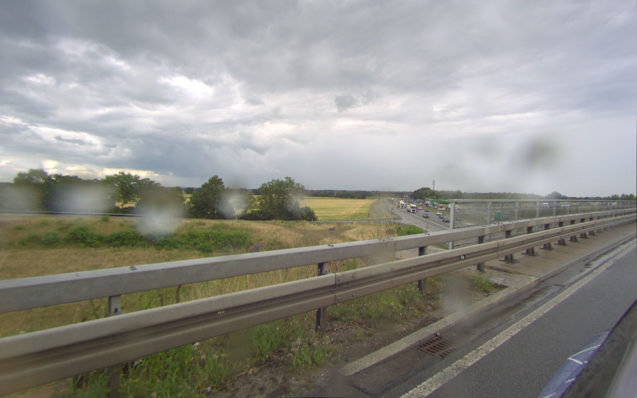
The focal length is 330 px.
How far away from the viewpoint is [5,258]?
5700 cm

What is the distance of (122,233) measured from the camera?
235ft

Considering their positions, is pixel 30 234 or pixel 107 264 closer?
pixel 107 264

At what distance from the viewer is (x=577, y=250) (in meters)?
8.38

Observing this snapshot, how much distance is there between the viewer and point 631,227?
1495 cm

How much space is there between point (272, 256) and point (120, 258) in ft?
88.5

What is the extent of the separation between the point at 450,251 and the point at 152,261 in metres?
56.3

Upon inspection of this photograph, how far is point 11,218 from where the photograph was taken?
73.2 metres

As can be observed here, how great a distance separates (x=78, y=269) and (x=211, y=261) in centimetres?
1971

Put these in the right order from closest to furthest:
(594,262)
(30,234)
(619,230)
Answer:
(594,262) < (619,230) < (30,234)

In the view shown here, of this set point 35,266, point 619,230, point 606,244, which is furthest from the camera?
point 35,266

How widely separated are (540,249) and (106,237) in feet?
267

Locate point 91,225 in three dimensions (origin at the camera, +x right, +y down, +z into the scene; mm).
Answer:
(-51557, 6624, 76132)

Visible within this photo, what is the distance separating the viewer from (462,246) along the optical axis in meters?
7.61

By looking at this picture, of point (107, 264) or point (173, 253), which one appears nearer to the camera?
point (107, 264)

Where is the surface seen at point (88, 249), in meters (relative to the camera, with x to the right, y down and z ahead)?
(-46.43, 10.67, 67.75)

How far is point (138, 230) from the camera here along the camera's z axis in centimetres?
7661

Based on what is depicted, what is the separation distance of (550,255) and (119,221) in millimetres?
86765

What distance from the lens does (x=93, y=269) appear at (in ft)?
168

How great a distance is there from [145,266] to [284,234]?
27506mm

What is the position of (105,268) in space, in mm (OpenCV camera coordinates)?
(-32633, 11000, 51335)

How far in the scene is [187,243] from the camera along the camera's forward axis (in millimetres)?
72286

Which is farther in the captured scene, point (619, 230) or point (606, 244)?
point (619, 230)
